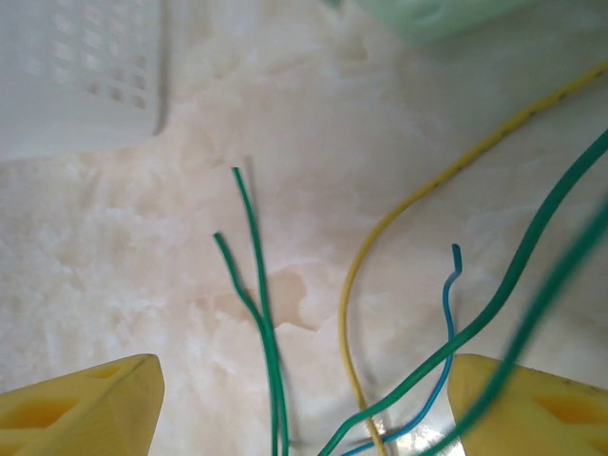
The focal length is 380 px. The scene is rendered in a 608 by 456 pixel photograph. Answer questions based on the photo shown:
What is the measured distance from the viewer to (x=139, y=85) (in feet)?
0.633

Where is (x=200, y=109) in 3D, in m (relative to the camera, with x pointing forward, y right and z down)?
(0.198, -0.055, -0.065)

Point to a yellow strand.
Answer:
(370, 237)

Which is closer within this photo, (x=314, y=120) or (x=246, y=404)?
(x=314, y=120)

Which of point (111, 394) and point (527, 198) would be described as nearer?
point (111, 394)

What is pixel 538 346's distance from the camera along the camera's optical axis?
0.110 m

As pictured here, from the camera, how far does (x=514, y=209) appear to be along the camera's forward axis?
11.3 cm

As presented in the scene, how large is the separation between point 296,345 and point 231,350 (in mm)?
43

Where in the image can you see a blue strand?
[447,310]

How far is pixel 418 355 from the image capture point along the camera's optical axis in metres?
0.132

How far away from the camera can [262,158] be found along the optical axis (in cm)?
17.3

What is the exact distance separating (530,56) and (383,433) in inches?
5.40

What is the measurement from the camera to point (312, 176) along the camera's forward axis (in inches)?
6.17

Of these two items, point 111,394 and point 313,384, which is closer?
point 111,394

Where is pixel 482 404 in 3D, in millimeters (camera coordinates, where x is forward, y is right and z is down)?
(78, 38, 36)

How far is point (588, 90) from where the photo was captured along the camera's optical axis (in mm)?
102

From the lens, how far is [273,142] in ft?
0.554

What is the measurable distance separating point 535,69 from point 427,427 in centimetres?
12.1

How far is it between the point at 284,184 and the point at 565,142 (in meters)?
0.103
